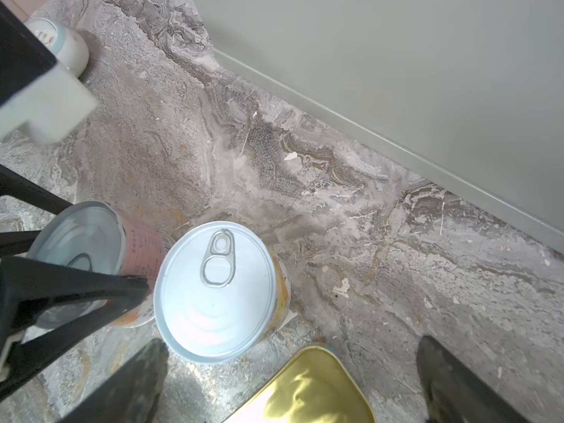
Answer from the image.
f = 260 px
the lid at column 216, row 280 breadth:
74 mm
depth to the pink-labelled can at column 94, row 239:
165 mm
